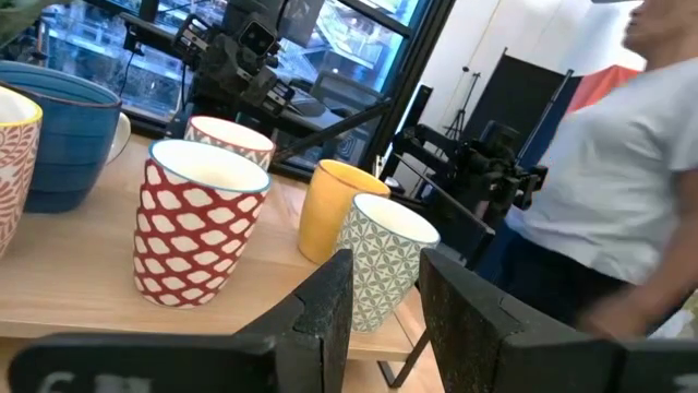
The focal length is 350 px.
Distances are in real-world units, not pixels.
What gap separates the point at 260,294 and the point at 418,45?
582mm

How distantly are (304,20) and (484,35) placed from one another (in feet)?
6.953

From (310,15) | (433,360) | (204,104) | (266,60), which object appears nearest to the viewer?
(433,360)

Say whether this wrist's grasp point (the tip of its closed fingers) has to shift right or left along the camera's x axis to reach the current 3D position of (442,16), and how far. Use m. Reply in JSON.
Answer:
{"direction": "right", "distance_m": 0.163}

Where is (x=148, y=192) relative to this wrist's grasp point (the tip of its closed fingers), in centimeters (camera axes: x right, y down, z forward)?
(-13.9, -2.4, 11.3)

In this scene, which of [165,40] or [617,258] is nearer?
[617,258]

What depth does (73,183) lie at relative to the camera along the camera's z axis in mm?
293

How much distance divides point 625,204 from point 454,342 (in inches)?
34.01

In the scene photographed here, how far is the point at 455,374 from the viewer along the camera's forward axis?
0.078m

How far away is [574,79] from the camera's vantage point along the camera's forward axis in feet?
8.085

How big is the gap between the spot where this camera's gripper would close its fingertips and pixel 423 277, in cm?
1.4

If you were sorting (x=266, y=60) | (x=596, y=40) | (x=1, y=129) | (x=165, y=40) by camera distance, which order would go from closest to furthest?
1. (x=1, y=129)
2. (x=266, y=60)
3. (x=165, y=40)
4. (x=596, y=40)

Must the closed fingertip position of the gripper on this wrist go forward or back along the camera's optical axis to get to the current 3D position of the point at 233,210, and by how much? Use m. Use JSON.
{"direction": "forward", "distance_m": 0.118}

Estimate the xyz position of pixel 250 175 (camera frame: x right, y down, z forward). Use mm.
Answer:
(-79, -20, 273)

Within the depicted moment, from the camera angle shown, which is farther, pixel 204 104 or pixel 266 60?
pixel 204 104

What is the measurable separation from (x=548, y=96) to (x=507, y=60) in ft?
1.739

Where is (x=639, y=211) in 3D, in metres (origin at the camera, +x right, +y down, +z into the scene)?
(0.599, 0.022, 0.727)

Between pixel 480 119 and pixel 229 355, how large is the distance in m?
3.266

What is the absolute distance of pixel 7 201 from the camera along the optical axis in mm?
211

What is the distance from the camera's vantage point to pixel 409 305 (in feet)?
1.583

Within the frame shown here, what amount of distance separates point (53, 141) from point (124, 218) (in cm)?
8.7

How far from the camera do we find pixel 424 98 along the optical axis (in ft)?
10.237

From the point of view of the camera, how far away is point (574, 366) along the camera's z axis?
4.2cm

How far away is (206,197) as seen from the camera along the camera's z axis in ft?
0.708

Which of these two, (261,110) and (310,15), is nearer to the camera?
(261,110)

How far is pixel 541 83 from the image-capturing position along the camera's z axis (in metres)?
2.646

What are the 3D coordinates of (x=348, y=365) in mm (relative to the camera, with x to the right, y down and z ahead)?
(-3, 158, 338)
